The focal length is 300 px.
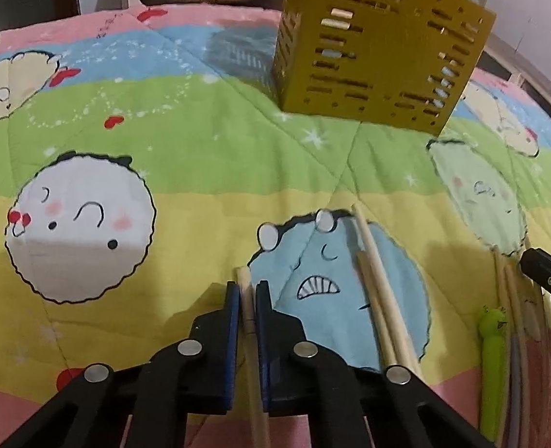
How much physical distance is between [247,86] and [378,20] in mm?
112

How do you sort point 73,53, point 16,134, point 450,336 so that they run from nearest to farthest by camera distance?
point 450,336
point 16,134
point 73,53

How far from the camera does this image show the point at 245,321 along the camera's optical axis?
11.3cm

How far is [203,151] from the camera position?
0.564 feet

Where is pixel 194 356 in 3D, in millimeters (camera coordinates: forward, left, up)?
(74, 21, -36)

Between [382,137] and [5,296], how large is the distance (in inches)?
10.27

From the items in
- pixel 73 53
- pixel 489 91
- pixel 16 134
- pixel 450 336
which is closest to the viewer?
pixel 450 336

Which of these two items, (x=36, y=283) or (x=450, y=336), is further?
(x=450, y=336)

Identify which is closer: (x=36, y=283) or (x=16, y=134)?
(x=36, y=283)

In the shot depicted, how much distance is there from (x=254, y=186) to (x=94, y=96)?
0.493ft

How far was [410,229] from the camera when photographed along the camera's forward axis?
165 mm

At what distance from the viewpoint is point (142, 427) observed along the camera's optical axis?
4.8cm

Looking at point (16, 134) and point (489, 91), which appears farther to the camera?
point (489, 91)

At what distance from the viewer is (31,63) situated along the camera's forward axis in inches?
8.10

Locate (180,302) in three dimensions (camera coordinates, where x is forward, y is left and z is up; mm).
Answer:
(123, 41, -34)

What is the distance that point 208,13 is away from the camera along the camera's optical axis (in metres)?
0.293

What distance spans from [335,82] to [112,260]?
182mm

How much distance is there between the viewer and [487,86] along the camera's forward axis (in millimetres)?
345

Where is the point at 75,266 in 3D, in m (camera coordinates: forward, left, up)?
(0.119, 0.095, -0.021)

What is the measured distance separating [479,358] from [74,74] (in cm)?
36.9

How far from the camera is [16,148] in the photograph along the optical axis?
147 mm

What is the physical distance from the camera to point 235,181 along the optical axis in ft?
0.538

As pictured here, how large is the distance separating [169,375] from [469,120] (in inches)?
13.70
